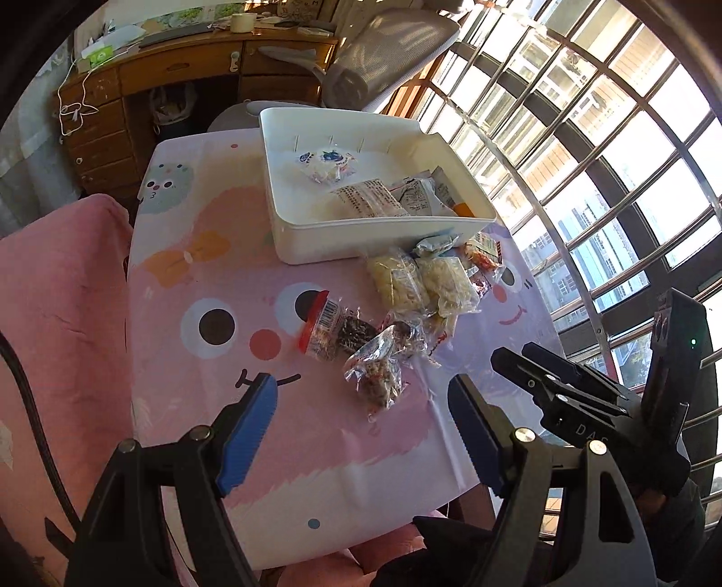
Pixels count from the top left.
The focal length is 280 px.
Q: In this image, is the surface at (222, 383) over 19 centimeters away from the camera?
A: Yep.
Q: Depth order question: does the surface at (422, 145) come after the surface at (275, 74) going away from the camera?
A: Nope.
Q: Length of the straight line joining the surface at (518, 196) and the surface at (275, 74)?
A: 95.6 centimeters.
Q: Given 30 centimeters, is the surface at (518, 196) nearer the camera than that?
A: Nope.
